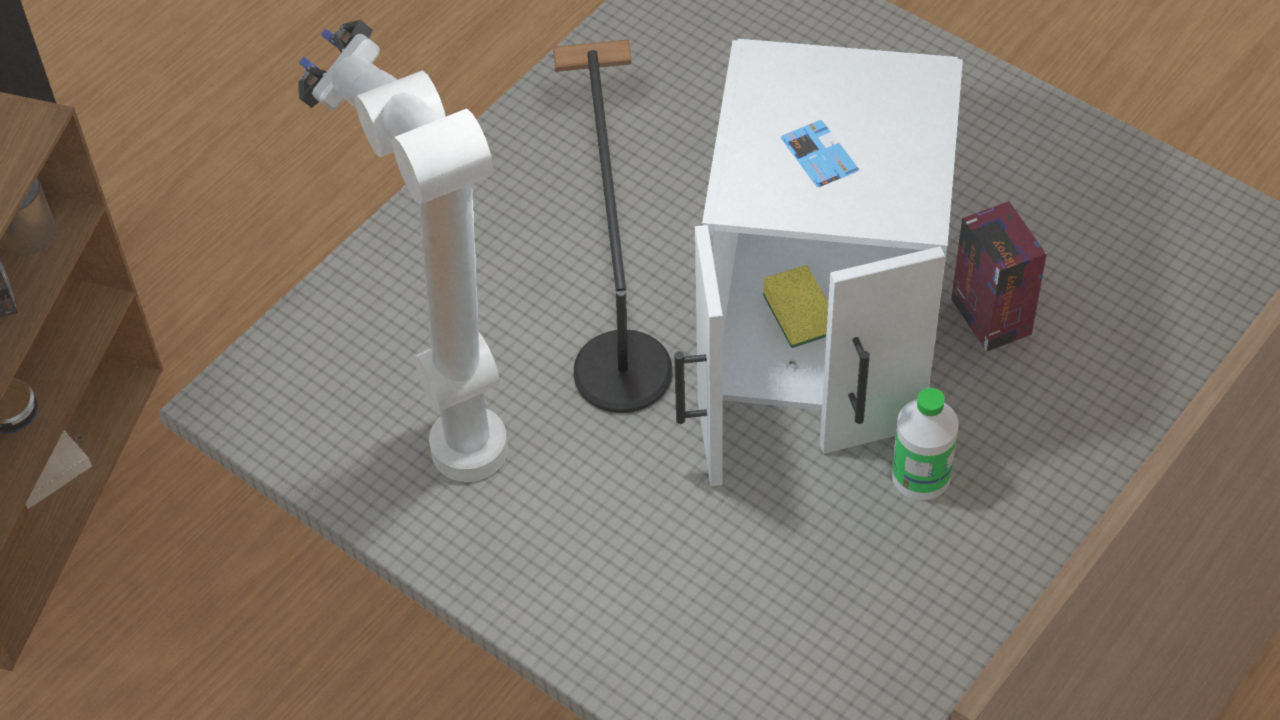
the bottle near (924,446) depth estimate: 2.5 meters
estimated depth of the spot at pixel (929,435): 2.5 meters
direct distance the card near (819,153)–the box near (998,275): 0.3 meters
the box near (998,275) distance to camera: 2.6 meters
the sponge near (797,305) depth value: 2.7 meters
depth at the card near (819,153): 2.5 meters
